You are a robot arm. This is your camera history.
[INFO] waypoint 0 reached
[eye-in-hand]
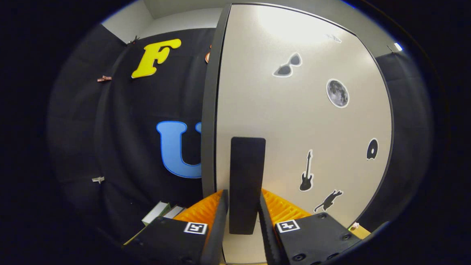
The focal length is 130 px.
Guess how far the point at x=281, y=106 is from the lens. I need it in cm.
13.5

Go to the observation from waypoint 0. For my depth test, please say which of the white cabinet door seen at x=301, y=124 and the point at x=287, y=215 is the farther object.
white cabinet door seen at x=301, y=124

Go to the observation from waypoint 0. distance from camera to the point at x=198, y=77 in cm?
56.7

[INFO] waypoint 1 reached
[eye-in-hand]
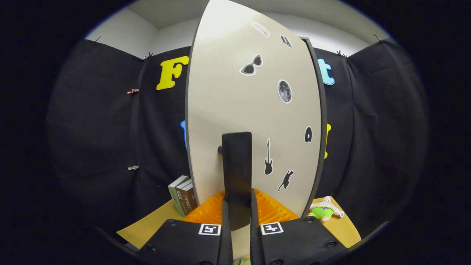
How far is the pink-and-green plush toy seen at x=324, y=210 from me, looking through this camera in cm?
42.9

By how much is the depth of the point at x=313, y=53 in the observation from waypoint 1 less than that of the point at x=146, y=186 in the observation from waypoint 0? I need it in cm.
23.7

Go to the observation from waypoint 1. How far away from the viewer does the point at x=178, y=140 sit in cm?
85.2

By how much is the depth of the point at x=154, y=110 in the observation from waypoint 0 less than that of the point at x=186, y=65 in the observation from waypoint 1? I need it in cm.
24.5

